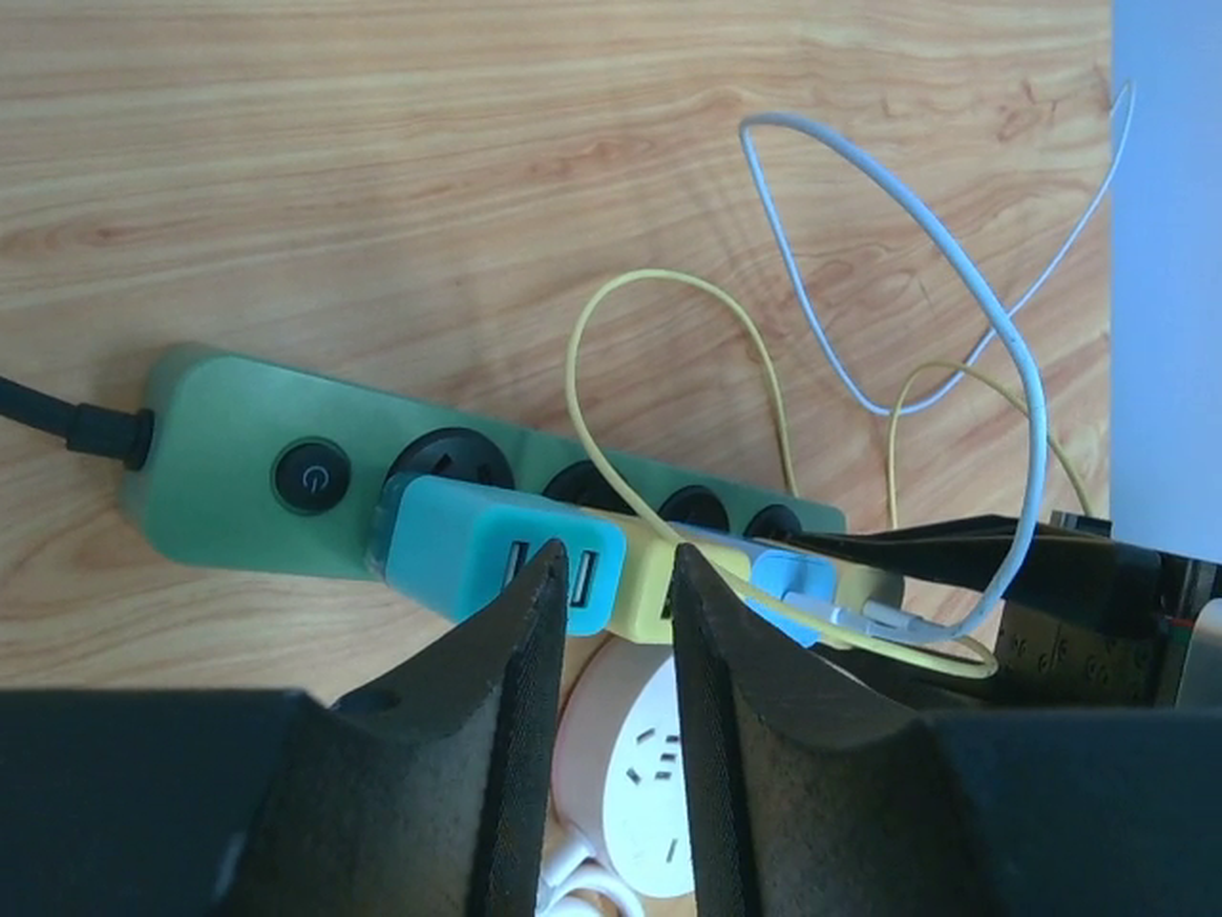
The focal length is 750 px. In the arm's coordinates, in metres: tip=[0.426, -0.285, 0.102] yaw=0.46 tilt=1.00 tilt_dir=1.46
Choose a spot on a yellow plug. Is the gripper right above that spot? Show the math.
Yellow plug: at (642, 616)
Where the gripper would land: (590, 559)
Offset right in the image ~ 0.018 m
Offset up in the image ~ -0.016 m
Image right, in the arm's axes = (cos(yaw), sin(yaw)) = (cos(0.46), sin(0.46)) = (0.896, 0.444)
Image up, in the arm's axes = (-sin(yaw), cos(yaw)) = (-0.444, 0.896)
Move = offset right * image right + offset up * image up = 0.018 * (0.896, 0.444) + (-0.016) * (-0.444, 0.896) = (0.023, -0.006) m
Target = tip + move = (0.426, -0.285) + (0.023, -0.006) = (0.449, -0.291) m
Distance to move = sqrt(0.023**2 + (-0.006)**2) = 0.024 m
Lined up (within 0.02 m)? 0.024 >= 0.02, so no
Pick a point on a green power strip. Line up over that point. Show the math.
Green power strip: at (205, 501)
Where the gripper would land: (590, 559)
Offset right in the image ~ -0.064 m
Offset up in the image ~ 0.011 m
Image right, in the arm's axes = (cos(yaw), sin(yaw)) = (cos(0.46), sin(0.46)) = (0.896, 0.444)
Image up, in the arm's axes = (-sin(yaw), cos(yaw)) = (-0.444, 0.896)
Move = offset right * image right + offset up * image up = -0.064 * (0.896, 0.444) + 0.011 * (-0.444, 0.896) = (-0.062, -0.019) m
Target = tip + move = (0.426, -0.285) + (-0.062, -0.019) = (0.364, -0.304) m
Distance to move = sqrt((-0.062)**2 + (-0.019)**2) = 0.065 m
Lined up to begin with (within 0.02 m)? 0.065 >= 0.02, so no
